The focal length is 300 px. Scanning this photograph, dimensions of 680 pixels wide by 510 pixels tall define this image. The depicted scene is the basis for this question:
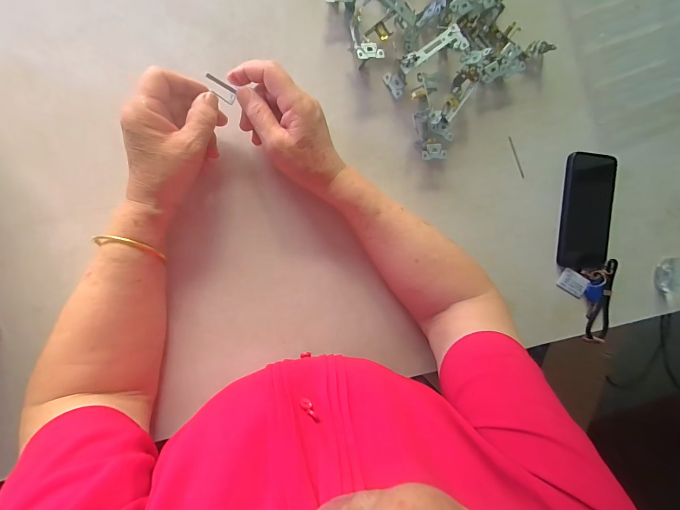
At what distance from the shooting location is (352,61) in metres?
0.376

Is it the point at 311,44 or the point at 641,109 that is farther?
the point at 641,109

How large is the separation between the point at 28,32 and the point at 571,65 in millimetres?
676

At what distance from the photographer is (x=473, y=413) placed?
10.50 inches

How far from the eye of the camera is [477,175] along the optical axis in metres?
0.427

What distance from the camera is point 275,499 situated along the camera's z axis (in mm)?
202

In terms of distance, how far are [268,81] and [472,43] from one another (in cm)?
28.0

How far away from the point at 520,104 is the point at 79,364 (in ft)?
1.977

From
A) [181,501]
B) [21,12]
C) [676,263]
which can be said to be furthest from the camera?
[676,263]

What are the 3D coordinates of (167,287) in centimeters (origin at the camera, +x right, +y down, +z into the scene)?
(-20.2, 3.8, 35.5)

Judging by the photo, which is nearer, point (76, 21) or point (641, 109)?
point (76, 21)

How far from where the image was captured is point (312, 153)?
310 millimetres

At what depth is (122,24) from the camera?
33.7 cm

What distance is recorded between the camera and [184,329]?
364mm

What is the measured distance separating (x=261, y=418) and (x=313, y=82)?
374 mm

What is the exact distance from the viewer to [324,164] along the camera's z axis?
0.318m

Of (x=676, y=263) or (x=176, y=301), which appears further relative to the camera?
(x=676, y=263)

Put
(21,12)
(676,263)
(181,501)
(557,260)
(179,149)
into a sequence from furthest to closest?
(676,263), (557,260), (21,12), (179,149), (181,501)

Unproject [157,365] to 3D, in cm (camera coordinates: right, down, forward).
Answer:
(-21.1, 12.7, 34.9)

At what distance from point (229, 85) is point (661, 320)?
2077 millimetres

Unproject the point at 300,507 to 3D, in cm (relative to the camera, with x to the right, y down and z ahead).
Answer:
(-2.6, 16.4, 19.7)

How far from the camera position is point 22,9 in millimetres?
323
